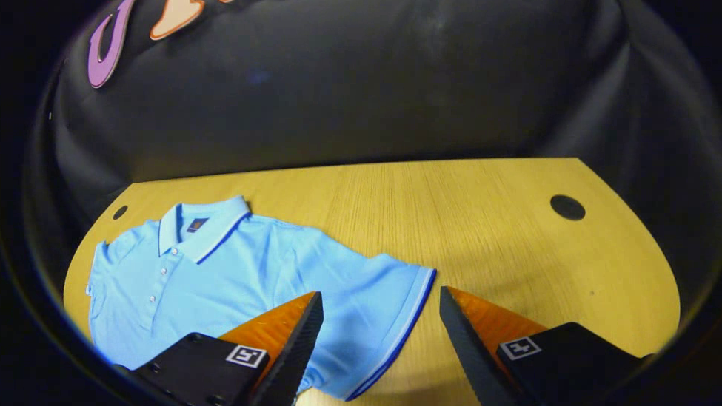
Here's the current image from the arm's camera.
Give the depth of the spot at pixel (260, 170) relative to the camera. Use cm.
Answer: About 40.6 centimeters from the camera.
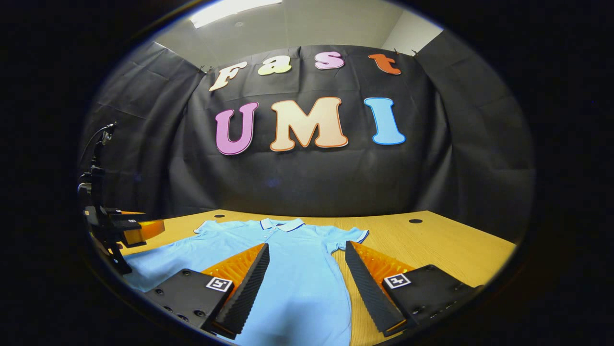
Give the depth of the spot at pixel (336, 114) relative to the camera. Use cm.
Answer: About 66.9 centimeters from the camera.
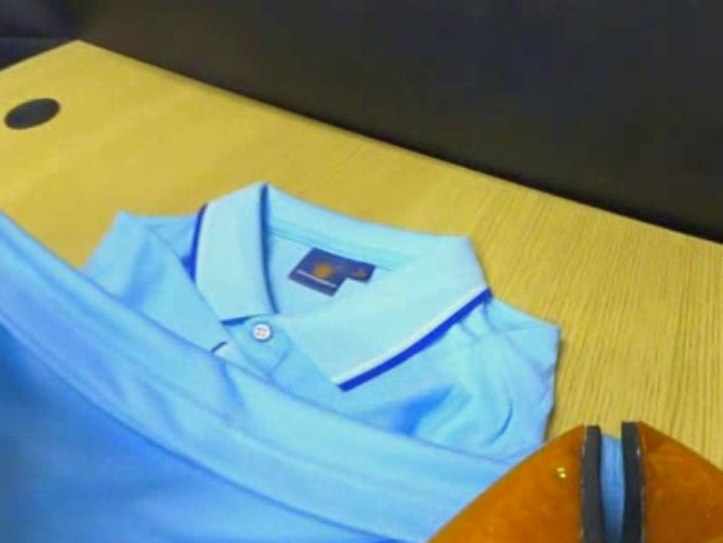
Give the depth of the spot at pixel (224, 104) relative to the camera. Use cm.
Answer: About 48.5 centimeters from the camera.
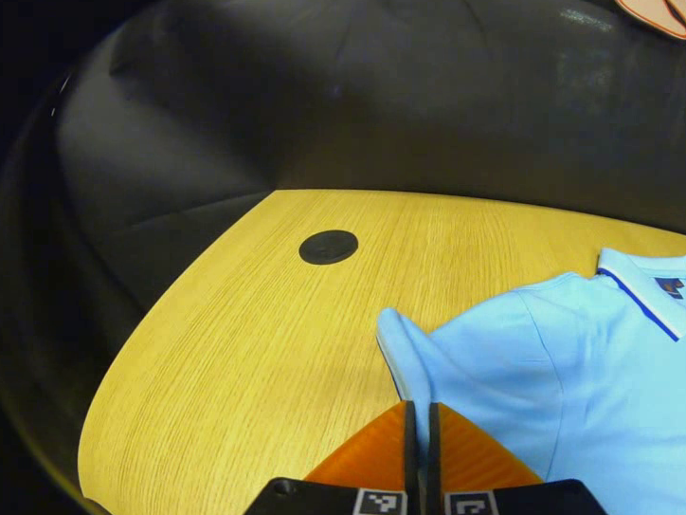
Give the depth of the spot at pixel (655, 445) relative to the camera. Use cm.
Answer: About 6.2 centimeters from the camera.
